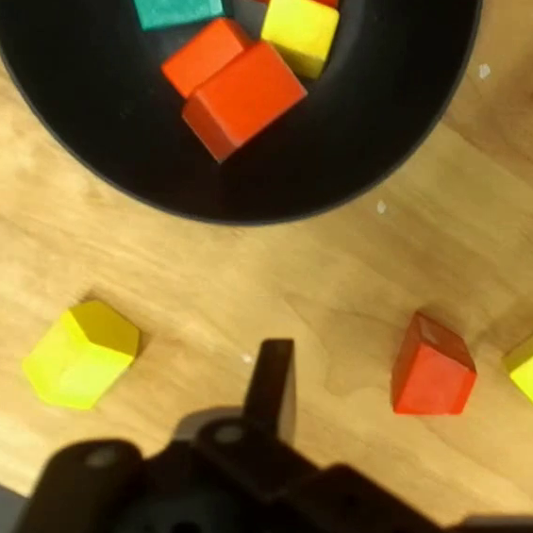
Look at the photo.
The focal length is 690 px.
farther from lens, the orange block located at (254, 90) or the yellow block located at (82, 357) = the yellow block
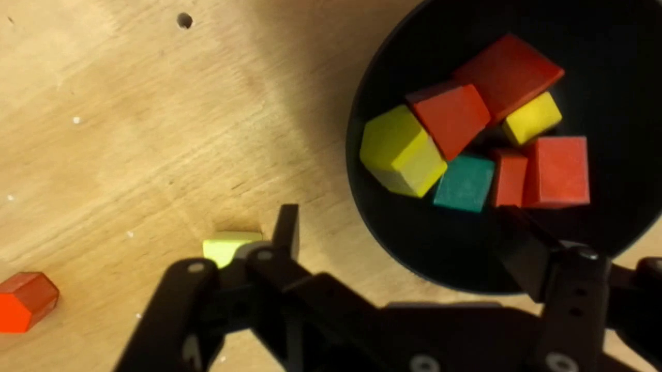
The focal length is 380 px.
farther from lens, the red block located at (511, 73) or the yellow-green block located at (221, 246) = the yellow-green block
